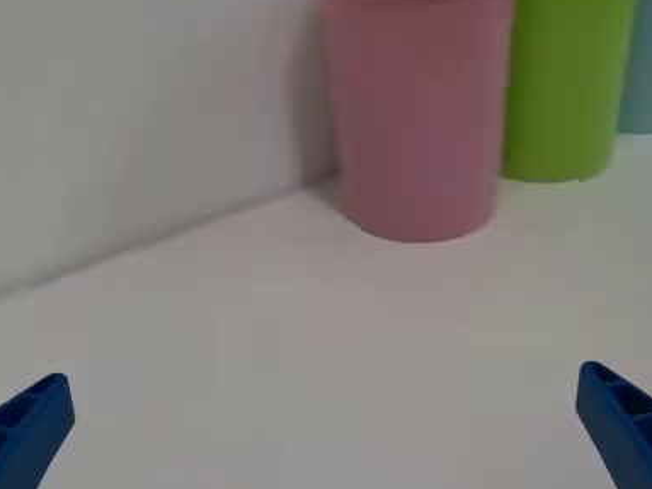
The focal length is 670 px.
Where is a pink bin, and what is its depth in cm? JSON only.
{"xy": [419, 69], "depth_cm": 51.5}
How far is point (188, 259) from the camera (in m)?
0.602
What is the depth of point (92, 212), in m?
0.589
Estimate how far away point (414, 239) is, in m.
0.596
